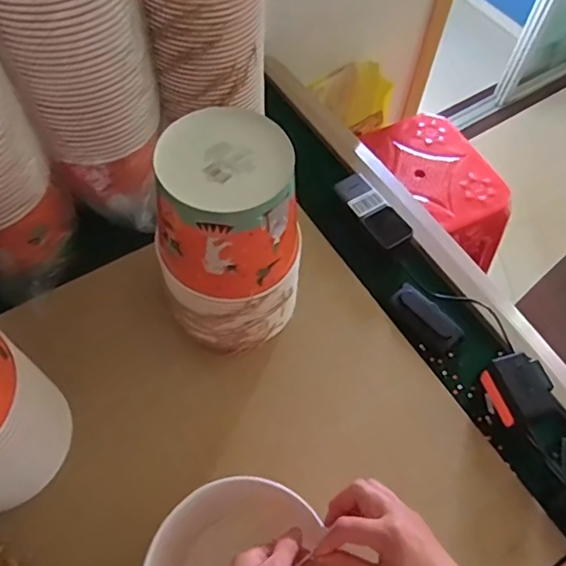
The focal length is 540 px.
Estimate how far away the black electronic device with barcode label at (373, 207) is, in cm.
76.2
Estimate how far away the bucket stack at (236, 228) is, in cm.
59.5
